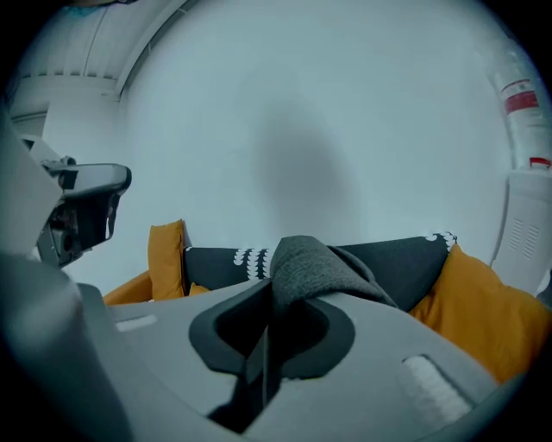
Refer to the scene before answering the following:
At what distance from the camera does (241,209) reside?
440 mm

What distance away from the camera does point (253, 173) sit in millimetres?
392

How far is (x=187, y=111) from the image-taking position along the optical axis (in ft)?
1.357

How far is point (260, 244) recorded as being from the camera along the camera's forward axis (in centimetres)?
44.9

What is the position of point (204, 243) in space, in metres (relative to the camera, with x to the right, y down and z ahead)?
(-0.329, 0.117, 0.553)

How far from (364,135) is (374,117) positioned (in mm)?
58

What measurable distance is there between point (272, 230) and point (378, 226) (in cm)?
31.4

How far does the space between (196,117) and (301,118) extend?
1.435 ft

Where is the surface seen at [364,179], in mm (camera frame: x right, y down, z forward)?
(227, -101, 289)

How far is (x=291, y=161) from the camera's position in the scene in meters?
0.343

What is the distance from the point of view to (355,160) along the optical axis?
0.284 metres

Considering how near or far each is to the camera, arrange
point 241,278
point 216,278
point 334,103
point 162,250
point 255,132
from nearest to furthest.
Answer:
point 334,103 < point 255,132 < point 241,278 < point 216,278 < point 162,250

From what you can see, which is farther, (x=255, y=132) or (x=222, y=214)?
(x=222, y=214)

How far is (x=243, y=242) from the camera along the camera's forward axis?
0.470m

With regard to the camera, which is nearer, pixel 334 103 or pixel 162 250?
pixel 334 103

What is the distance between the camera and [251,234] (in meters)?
0.452

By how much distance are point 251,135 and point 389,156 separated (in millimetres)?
391

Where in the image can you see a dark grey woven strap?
[315,263]
